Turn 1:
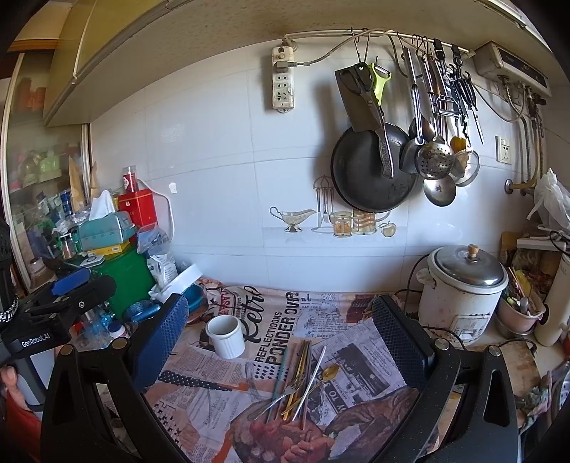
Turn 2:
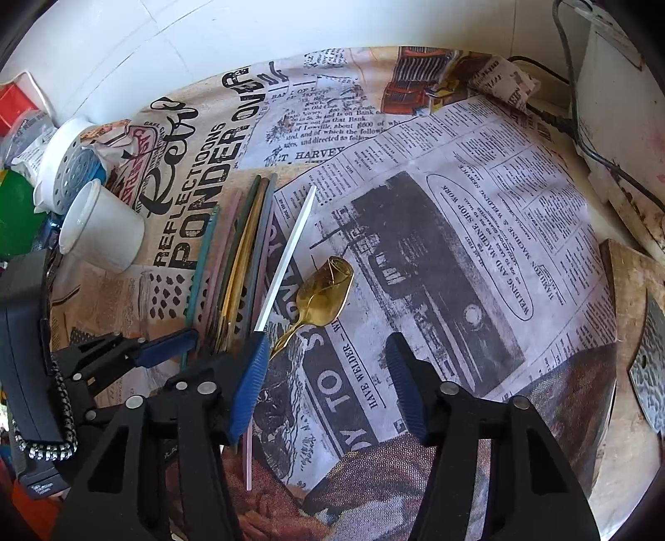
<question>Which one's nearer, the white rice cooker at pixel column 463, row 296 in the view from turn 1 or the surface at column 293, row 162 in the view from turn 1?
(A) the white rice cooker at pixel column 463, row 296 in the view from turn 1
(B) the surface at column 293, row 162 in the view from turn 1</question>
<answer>(A) the white rice cooker at pixel column 463, row 296 in the view from turn 1</answer>
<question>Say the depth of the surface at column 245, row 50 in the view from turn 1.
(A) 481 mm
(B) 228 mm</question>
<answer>(A) 481 mm</answer>
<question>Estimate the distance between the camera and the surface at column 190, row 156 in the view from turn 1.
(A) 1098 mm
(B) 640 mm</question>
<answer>(B) 640 mm</answer>
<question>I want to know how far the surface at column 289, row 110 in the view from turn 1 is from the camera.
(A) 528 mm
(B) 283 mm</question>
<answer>(A) 528 mm</answer>
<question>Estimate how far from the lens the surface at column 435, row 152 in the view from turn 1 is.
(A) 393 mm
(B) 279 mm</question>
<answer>(A) 393 mm</answer>
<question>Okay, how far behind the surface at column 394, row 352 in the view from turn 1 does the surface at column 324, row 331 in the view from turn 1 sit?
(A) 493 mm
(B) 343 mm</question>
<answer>(A) 493 mm</answer>
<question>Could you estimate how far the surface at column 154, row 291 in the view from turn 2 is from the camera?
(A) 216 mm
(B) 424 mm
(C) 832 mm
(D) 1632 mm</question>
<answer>(A) 216 mm</answer>
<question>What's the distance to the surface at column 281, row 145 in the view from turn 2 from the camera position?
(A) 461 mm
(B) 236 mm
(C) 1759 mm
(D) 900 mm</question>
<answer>(B) 236 mm</answer>
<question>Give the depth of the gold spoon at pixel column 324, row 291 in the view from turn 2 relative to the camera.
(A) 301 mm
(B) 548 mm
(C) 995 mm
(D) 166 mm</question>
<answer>(D) 166 mm</answer>
